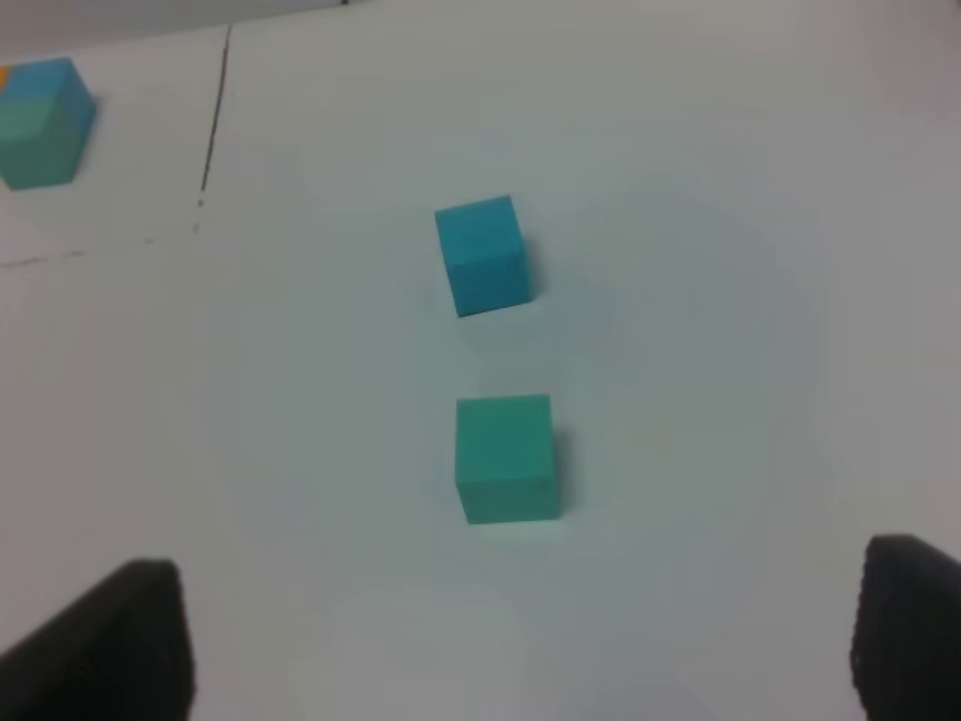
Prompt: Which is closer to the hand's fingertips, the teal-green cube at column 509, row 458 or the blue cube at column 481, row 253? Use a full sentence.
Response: Given the teal-green cube at column 509, row 458 and the blue cube at column 481, row 253, the closer one to the gripper is the teal-green cube.

